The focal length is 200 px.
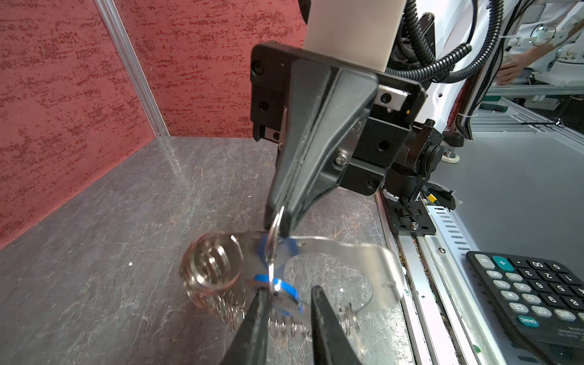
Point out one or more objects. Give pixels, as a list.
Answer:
- black desktop calculator (537, 300)

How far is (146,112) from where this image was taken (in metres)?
0.73

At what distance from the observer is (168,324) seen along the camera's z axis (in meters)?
0.27

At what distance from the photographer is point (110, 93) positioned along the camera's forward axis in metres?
0.61

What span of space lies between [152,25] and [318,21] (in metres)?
0.73

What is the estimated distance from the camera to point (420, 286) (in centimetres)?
28.8

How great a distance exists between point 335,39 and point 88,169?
2.373ft

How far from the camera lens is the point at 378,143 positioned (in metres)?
0.13

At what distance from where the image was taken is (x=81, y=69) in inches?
21.00

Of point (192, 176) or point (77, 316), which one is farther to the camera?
point (192, 176)

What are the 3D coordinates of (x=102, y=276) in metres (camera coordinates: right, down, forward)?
(-0.304, 0.145, 0.332)

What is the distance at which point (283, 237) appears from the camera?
73 mm

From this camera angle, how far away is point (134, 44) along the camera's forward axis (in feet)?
2.10

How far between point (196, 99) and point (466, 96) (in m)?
0.83

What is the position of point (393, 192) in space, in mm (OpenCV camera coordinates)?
(191, 21, 378)

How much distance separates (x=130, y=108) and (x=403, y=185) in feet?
2.69

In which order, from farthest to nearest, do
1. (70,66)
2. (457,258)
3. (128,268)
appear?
(70,66)
(128,268)
(457,258)

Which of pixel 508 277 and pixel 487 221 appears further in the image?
pixel 487 221
